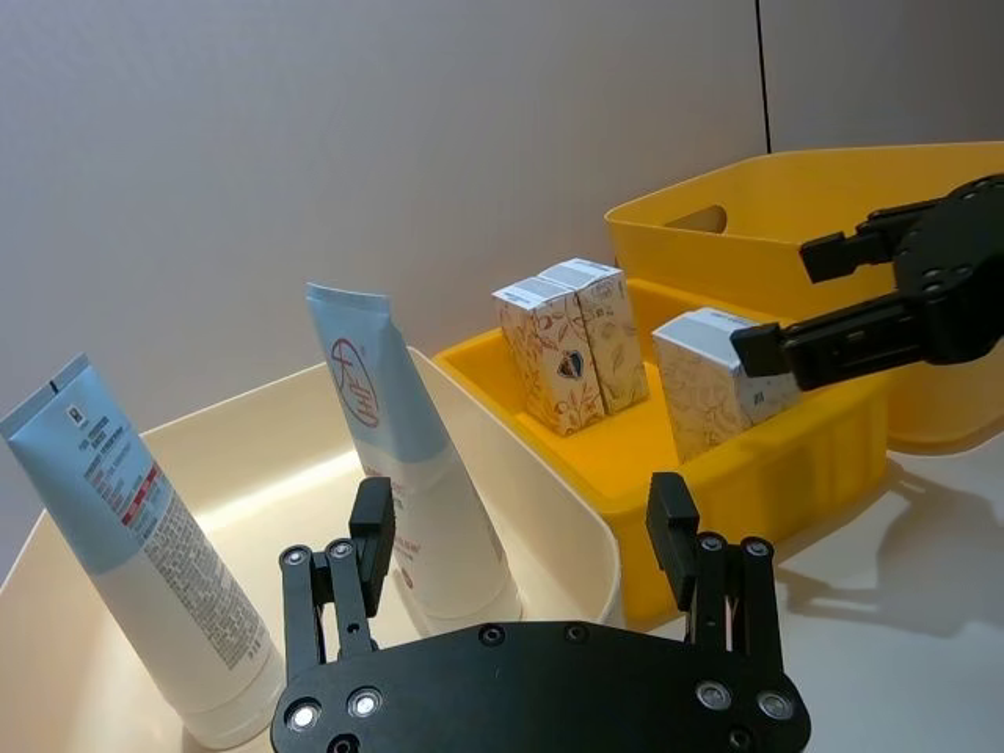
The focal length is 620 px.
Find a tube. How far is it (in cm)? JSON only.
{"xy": [193, 628], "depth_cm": 24.9}
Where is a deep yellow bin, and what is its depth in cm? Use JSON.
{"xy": [723, 247], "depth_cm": 38.1}
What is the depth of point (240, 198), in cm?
41.9
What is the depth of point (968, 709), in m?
0.215
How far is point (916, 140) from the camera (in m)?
0.647
